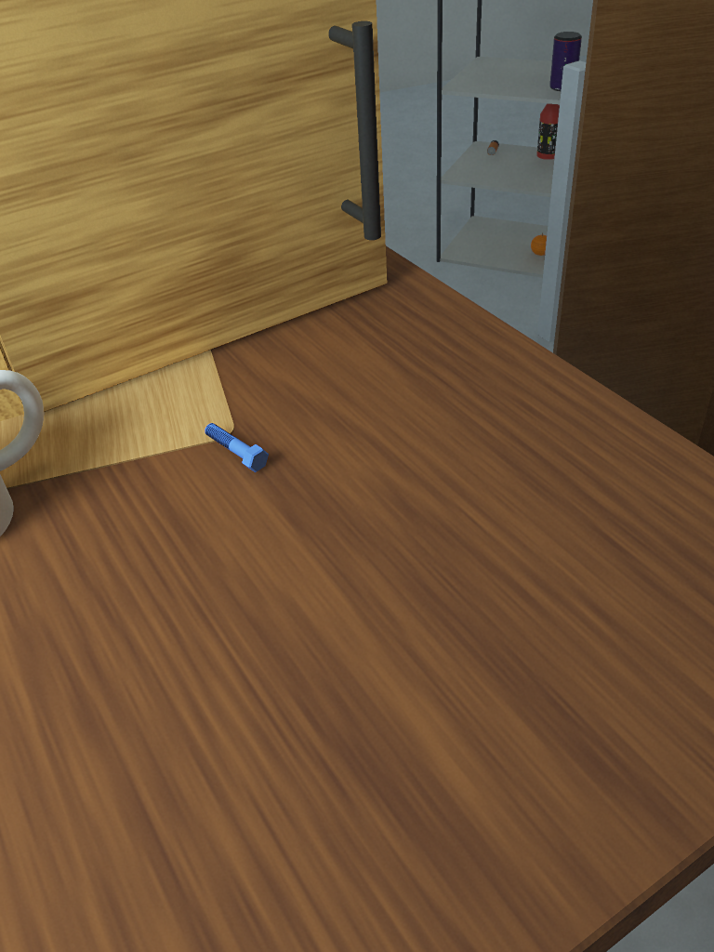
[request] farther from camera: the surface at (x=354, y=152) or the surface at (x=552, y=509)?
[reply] the surface at (x=354, y=152)
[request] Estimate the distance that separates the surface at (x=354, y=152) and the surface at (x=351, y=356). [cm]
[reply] 12.6 cm
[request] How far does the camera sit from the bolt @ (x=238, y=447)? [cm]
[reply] 45.7 cm
